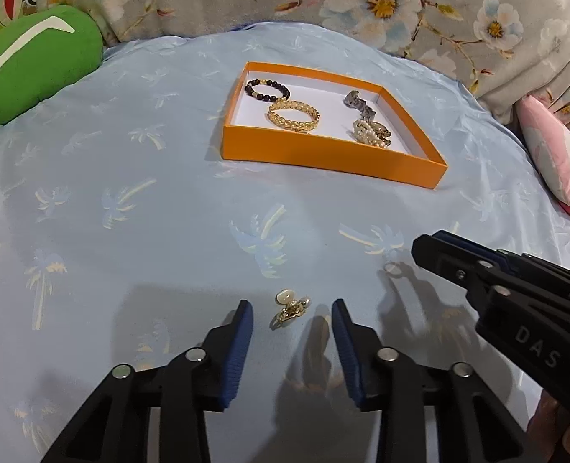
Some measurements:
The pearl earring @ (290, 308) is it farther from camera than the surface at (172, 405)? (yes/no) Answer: yes
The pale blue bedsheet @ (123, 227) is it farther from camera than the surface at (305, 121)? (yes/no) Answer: no
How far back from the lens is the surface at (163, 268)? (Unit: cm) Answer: 13.4
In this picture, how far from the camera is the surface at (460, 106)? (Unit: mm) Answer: 426
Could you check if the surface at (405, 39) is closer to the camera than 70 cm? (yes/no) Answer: yes
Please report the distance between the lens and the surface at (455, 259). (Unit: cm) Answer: 10.9
